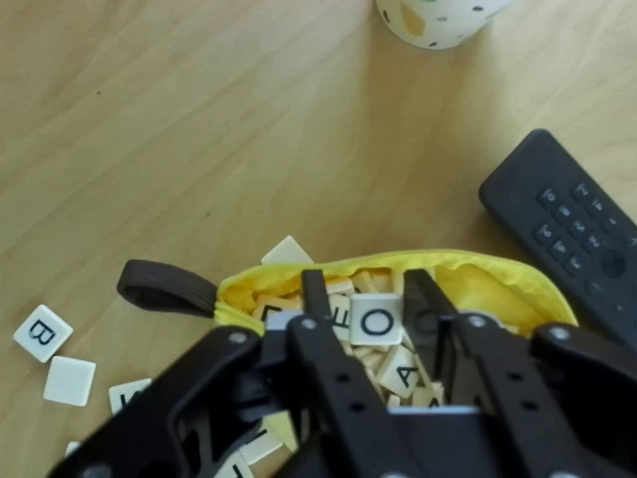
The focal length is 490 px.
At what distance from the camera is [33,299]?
8.29 inches

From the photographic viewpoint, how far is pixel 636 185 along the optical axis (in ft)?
0.844

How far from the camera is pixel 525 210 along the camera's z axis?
0.225m

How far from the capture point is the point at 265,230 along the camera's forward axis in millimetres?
228

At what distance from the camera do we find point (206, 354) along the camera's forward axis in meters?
0.111

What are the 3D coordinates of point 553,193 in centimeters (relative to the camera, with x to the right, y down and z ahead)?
(10.4, -2.0, 22.7)

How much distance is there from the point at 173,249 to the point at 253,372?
12.1 cm

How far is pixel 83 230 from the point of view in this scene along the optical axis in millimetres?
216

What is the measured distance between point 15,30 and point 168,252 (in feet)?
0.421

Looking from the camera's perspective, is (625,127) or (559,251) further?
(625,127)

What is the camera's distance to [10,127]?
0.709ft

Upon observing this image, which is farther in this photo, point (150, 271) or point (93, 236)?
point (93, 236)

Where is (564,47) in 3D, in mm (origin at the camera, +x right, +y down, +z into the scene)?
(124, -97, 259)

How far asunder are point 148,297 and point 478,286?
13.9cm

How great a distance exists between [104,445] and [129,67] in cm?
19.3

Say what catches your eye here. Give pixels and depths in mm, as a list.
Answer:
- yellow bag (505,279): 216 mm
- speckled cup (439,20): 216 mm
- dark remote (588,246): 226 mm

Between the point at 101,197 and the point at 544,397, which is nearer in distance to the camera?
the point at 544,397

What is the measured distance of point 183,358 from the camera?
11.0 centimetres
